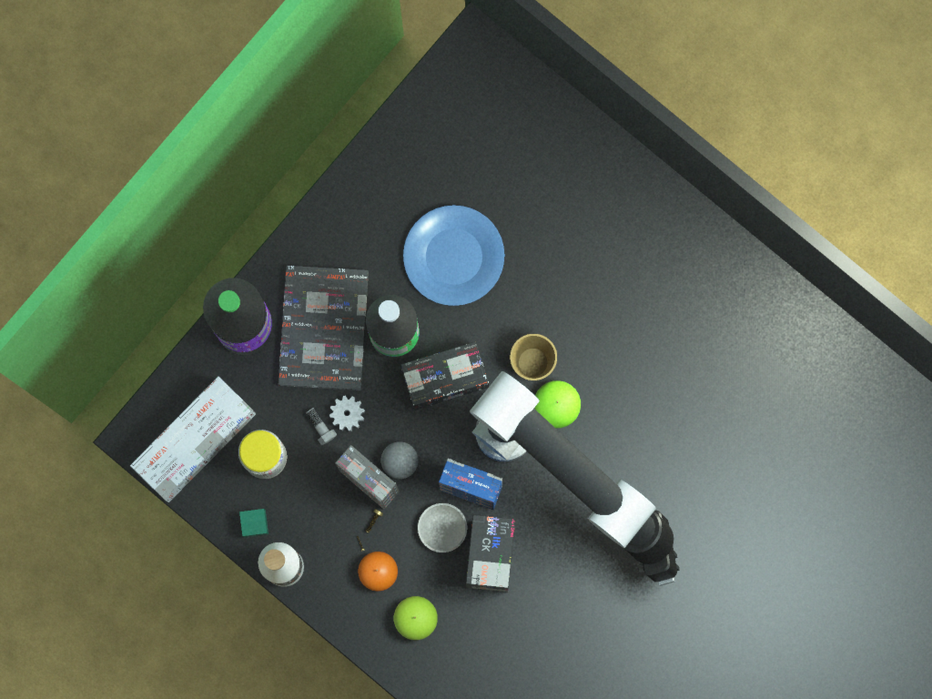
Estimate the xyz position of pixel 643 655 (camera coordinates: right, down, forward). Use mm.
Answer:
(269, 465, 4978)

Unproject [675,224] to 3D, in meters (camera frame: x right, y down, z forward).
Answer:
(0.323, -0.193, 5.052)

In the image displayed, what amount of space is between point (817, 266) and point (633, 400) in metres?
0.361

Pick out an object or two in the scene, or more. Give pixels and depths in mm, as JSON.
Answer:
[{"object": "block", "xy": [254, 522], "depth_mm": 4968}, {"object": "gear", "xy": [349, 419], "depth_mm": 5000}]

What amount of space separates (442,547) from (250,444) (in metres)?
0.338

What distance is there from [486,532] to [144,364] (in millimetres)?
1254

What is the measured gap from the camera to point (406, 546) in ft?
16.401

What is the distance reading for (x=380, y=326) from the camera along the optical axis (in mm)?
4808

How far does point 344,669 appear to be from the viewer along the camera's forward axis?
5851mm

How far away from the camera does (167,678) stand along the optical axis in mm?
5852

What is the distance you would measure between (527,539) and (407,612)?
22.2cm

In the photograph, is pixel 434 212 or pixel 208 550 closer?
pixel 434 212

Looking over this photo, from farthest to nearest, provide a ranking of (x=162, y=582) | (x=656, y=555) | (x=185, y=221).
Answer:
(x=162, y=582), (x=185, y=221), (x=656, y=555)

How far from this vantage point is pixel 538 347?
5.015 m

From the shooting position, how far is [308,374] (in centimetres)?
501.1

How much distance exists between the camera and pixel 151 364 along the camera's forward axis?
591.5 cm

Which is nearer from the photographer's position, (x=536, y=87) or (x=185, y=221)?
(x=536, y=87)

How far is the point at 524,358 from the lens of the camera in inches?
197.88
